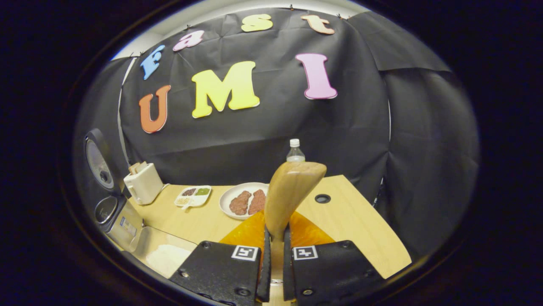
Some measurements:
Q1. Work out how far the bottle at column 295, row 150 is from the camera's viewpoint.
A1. Approximately 17 in

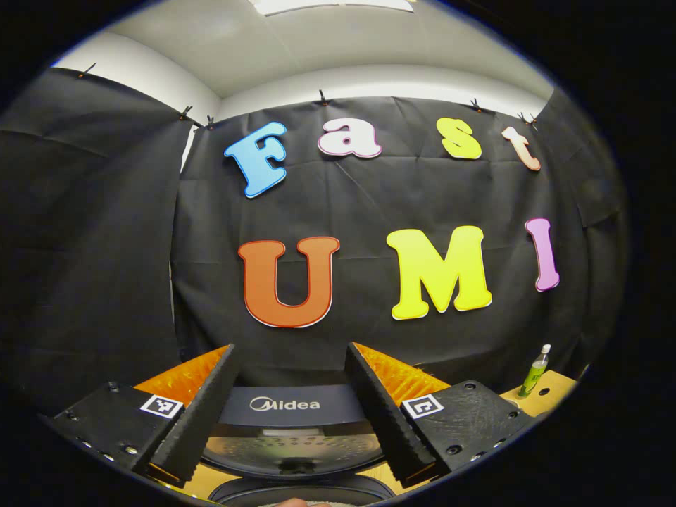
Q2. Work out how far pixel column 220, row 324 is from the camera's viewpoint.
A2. Approximately 23 in

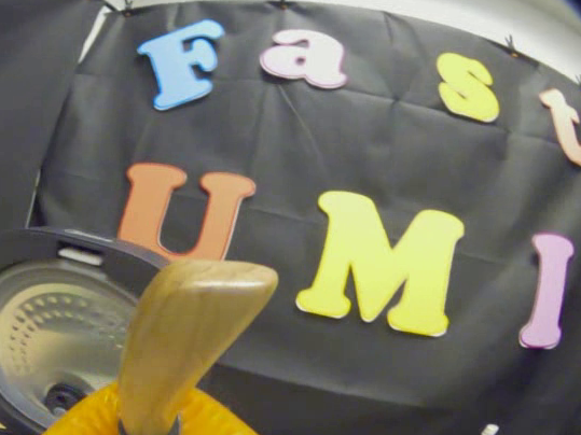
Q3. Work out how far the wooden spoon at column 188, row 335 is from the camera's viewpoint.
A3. Approximately 3 in

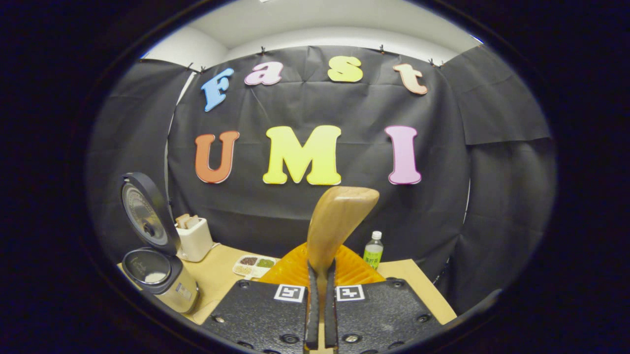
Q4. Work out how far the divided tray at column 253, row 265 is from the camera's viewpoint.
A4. Approximately 19 in

